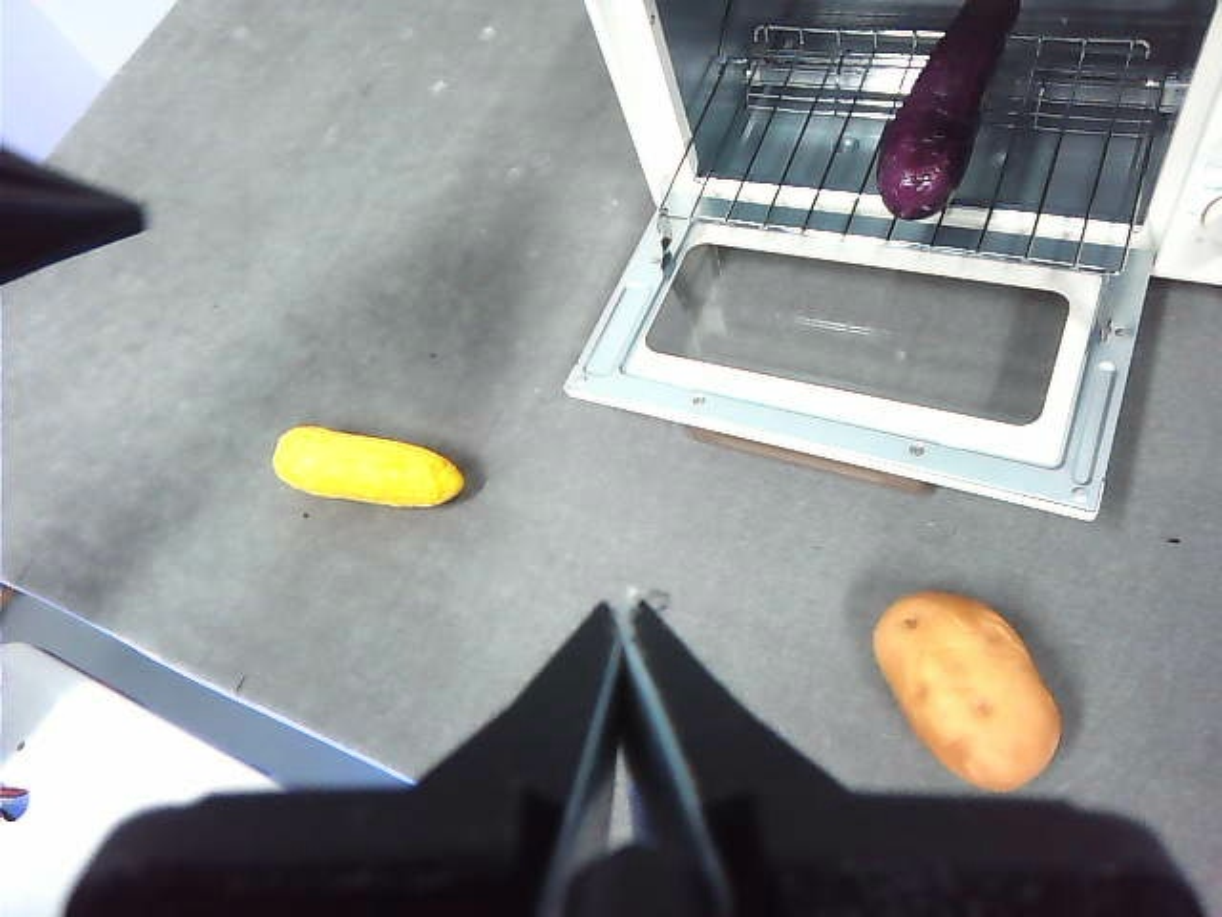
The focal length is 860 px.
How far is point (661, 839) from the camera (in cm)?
9.5
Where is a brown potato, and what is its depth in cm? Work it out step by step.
Pixel: (965, 688)
Edges: (909, 722), (1030, 653)
Apparent size = √((1030 − 909)² + (722 − 653)²) = 139 px
Actual size ≈ 6.1 cm
Distance from the camera = focal length × actual size / apparent size = 860 × 6.1 / 139 = 37.7 cm
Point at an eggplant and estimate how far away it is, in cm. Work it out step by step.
Pixel: (934, 113)
Edges: (910, 93), (979, 115)
Apparent size = √((979 − 910)² + (115 − 93)²) = 72 px
Actual size ≈ 3.7 cm
Distance from the camera = focal length × actual size / apparent size = 860 × 3.7 / 72 = 44.2 cm
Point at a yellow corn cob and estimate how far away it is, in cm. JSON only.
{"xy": [367, 469], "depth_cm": 52.7}
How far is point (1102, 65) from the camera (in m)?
0.507
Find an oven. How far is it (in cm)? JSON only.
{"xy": [650, 79], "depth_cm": 47.9}
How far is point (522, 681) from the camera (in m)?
0.483
